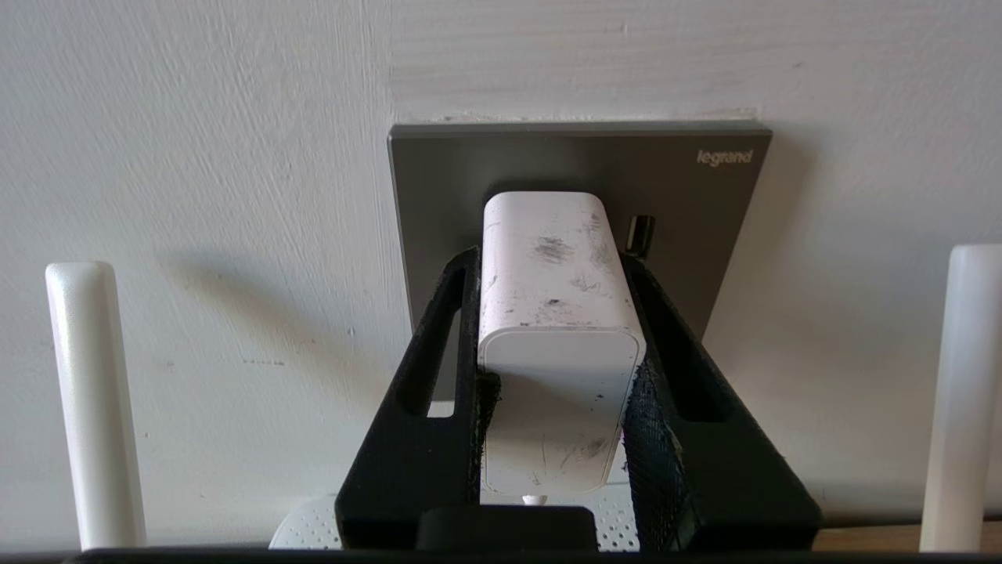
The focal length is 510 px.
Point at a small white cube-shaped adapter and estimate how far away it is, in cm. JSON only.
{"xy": [561, 345], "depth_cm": 8.9}
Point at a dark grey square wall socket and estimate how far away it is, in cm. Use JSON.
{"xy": [669, 173], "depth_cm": 11.7}
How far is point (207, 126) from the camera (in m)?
0.11
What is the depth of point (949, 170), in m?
0.13
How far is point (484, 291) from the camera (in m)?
0.10
